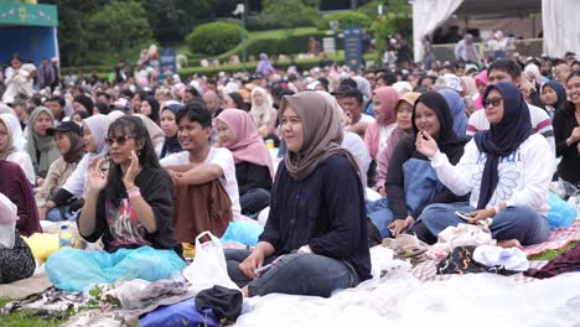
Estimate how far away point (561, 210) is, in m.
6.836
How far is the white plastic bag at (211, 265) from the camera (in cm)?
489.1
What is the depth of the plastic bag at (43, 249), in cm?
691.0
